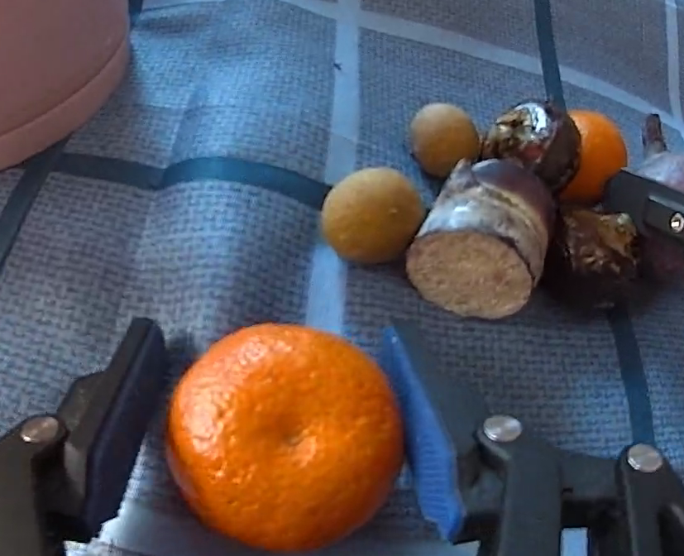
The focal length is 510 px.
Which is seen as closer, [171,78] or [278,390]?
[278,390]

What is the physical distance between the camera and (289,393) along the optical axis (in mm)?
90

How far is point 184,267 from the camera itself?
0.420ft

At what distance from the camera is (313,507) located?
8.4cm

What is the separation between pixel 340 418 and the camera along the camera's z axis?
3.56 inches

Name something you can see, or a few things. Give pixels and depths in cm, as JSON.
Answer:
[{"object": "mandarin", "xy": [286, 437], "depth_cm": 8.7}]

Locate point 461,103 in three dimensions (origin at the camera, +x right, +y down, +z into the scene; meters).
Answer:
(0.053, -0.072, 0.203)

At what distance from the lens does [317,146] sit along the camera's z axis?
16.3 cm

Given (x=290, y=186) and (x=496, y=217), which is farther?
(x=290, y=186)

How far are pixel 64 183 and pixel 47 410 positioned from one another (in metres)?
0.076

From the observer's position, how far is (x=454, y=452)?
0.078 meters

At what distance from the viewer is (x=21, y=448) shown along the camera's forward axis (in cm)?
6.7

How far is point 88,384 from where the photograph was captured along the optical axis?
88 millimetres

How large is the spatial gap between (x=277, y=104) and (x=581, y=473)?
14.8cm

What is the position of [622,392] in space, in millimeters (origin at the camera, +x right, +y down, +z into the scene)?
(91, 39, 143)

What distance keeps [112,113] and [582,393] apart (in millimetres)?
184

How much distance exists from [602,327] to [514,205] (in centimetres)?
6.3

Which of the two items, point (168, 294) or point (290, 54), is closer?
point (168, 294)
